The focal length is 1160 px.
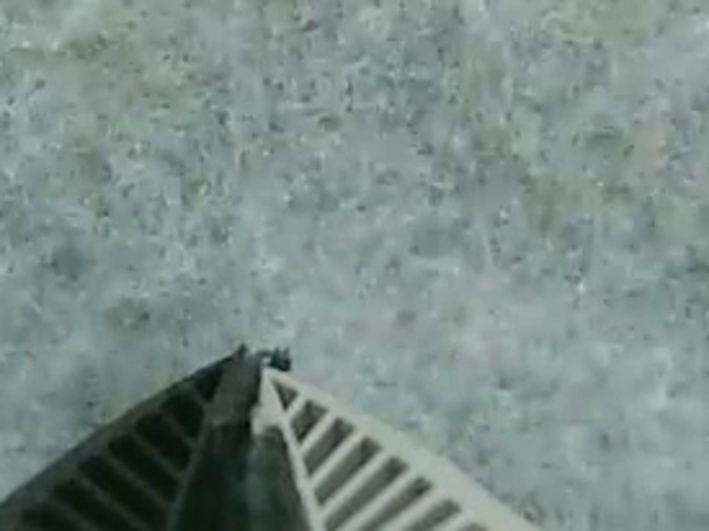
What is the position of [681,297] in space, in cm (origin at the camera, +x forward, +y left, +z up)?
(13.4, -3.7, -0.4)

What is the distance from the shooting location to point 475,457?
0.133m

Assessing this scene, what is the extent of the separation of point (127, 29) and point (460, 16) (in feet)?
0.131

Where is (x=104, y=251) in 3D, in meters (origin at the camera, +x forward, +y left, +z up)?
(0.137, 0.030, 0.002)

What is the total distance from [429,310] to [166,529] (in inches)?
1.72

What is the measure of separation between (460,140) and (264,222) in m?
0.025

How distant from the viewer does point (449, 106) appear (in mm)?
136

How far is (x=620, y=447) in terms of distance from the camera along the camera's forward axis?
5.22 inches

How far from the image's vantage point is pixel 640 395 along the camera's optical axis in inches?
5.23

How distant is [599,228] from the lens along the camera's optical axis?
0.134 m

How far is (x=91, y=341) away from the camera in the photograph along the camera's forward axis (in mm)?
136

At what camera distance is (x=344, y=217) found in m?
0.136

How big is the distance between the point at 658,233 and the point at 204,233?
5.2 centimetres

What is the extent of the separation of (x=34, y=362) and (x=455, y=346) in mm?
49

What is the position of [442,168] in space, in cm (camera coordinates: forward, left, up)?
(13.6, -1.0, 1.1)

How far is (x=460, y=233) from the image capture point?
0.443 ft

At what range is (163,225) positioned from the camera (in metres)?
0.136

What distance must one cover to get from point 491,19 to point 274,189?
0.032 meters
